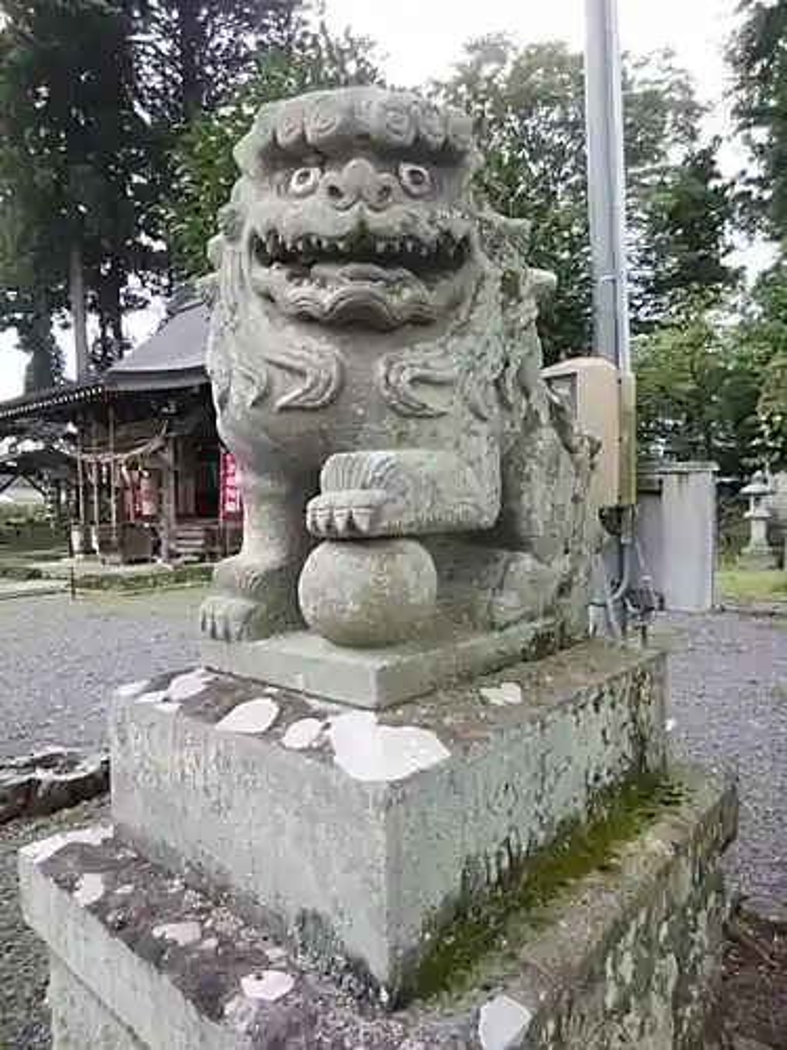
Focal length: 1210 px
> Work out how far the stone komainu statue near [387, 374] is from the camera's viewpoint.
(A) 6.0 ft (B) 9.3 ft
(A)
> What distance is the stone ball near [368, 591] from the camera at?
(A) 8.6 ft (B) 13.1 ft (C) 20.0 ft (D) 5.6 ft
(D)
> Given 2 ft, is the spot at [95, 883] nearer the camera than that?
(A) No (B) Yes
(A)
